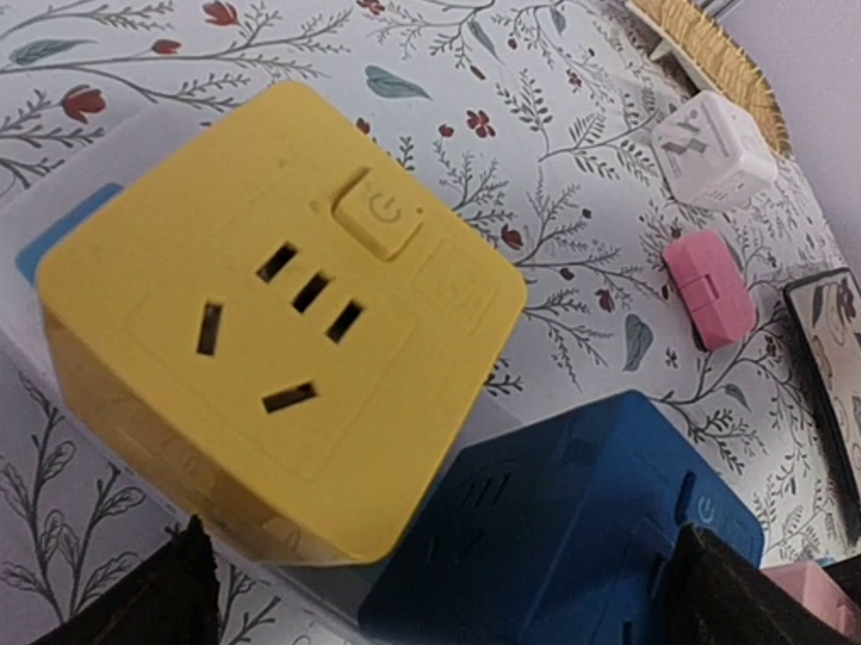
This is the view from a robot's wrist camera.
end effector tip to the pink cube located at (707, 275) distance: 25.0 cm.
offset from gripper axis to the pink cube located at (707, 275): Right by 14.4 cm; down by 3.7 cm.
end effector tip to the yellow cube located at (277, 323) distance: 5.4 cm.
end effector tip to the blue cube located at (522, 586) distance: 1.7 cm.
